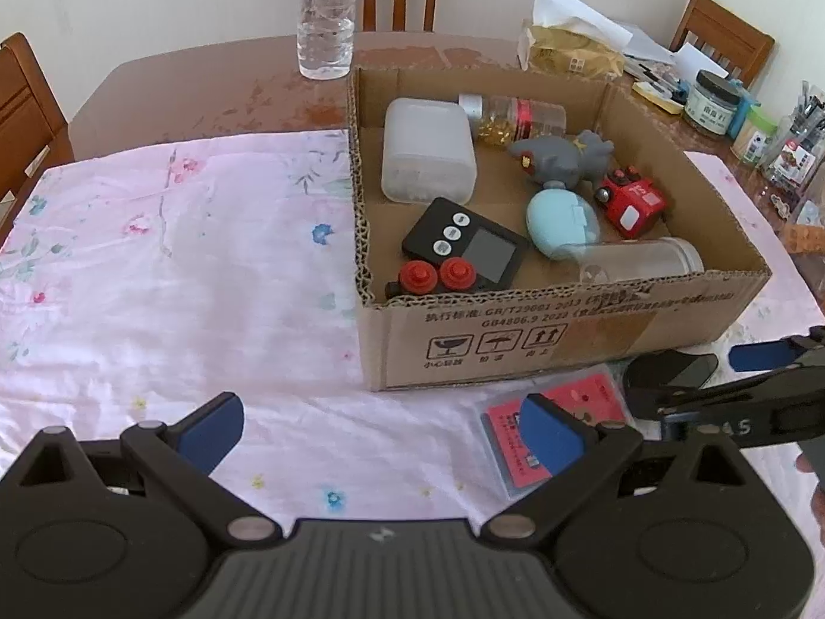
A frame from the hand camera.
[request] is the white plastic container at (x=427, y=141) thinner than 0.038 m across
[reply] No.
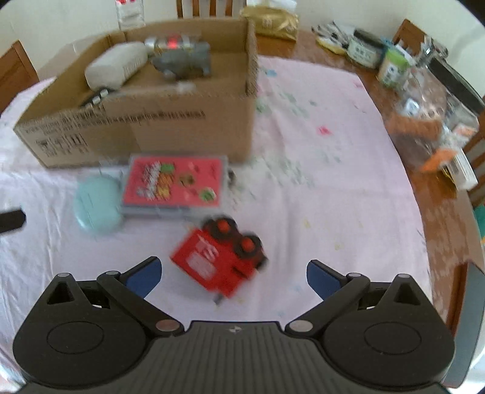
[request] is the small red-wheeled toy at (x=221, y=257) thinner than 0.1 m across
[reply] Yes.
